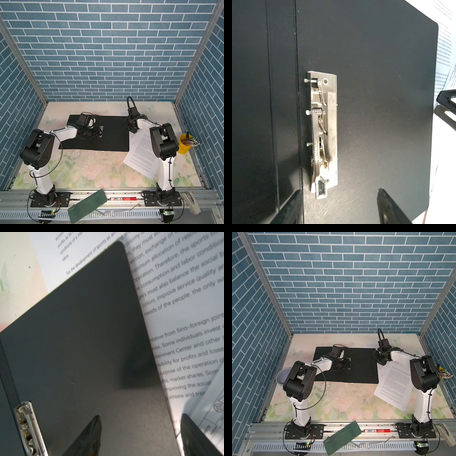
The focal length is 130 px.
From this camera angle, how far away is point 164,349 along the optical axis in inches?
3.48

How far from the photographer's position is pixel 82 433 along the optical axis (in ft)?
0.26

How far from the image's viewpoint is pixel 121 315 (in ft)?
0.34

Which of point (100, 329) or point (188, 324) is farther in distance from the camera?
point (100, 329)

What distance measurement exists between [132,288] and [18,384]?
0.719ft

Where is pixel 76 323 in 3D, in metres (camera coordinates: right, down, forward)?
(-0.033, -0.018, 0.135)

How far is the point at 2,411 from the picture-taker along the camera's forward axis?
0.821ft

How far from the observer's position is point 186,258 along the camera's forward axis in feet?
0.24

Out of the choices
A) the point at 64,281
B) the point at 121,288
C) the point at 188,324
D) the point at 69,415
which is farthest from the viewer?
the point at 69,415

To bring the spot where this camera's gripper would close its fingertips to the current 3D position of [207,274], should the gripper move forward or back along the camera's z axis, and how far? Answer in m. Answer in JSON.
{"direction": "back", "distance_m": 0.022}

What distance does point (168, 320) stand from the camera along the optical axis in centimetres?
8.4

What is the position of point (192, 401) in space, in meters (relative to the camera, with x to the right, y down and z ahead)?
(0.059, 0.039, 0.080)

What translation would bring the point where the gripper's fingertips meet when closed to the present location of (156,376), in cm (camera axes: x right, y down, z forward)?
(1.6, -3.0, 0.3)

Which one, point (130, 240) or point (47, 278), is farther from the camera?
point (47, 278)

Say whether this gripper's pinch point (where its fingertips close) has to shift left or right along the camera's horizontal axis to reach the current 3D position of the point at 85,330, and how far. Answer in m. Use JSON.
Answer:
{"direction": "left", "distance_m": 0.043}

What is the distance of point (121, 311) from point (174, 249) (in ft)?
0.18

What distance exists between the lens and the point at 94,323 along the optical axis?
0.12m

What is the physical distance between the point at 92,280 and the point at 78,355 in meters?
0.07

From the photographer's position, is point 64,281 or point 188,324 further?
point 64,281

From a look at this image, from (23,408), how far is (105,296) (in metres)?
0.20

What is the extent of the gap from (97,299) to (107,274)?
0.069 feet

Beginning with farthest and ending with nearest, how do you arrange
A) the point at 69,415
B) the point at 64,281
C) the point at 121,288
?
the point at 69,415
the point at 64,281
the point at 121,288

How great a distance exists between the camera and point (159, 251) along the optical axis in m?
0.08

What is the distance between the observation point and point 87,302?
0.12 m

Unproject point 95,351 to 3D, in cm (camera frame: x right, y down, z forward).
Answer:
(-1.5, 0.7, 12.6)

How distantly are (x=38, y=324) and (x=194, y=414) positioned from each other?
184 millimetres

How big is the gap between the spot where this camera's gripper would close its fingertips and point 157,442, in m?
0.03
